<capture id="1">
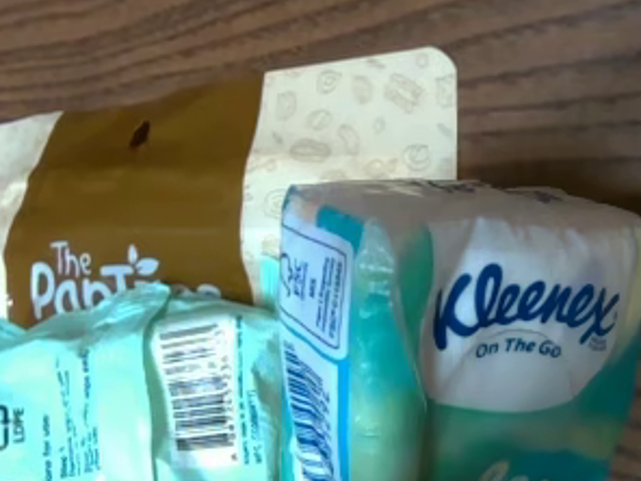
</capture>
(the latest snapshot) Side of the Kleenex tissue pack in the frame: right.
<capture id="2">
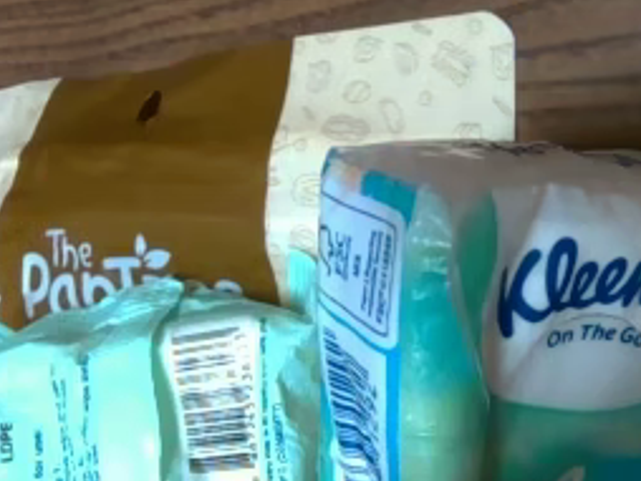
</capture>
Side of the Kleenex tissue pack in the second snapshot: right.
